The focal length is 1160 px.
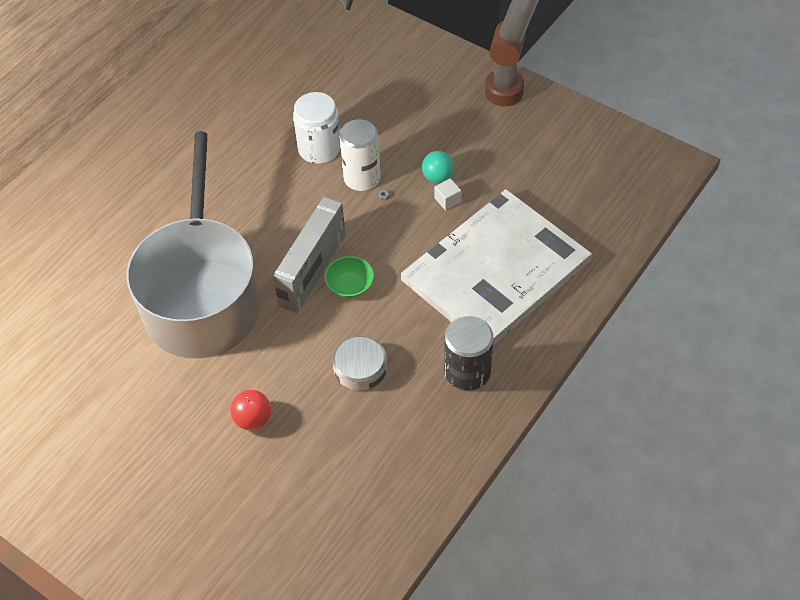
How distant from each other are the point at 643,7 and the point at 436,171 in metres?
1.89

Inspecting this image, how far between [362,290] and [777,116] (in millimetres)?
1911

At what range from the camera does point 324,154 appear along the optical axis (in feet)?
6.84

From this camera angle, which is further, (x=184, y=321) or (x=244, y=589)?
(x=184, y=321)

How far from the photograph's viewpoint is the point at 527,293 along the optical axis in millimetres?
1911

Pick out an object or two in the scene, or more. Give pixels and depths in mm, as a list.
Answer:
- can [360, 154]: 1985 mm
- box [497, 265]: 1944 mm

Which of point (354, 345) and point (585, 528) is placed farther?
point (585, 528)

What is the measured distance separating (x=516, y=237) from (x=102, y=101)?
2.760 ft

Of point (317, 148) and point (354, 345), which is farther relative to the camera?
point (317, 148)

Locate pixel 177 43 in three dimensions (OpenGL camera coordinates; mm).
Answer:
(-438, 505, -2293)

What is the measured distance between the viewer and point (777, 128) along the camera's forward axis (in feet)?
10.98

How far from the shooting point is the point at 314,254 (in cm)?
190.3

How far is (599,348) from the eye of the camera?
2.94 meters

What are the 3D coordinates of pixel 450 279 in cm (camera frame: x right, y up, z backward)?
(8.4, 3.4, -193.0)

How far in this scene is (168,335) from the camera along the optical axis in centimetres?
183.2

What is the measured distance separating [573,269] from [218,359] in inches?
23.71

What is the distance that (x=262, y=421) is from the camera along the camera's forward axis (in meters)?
1.78

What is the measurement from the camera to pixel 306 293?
6.340ft
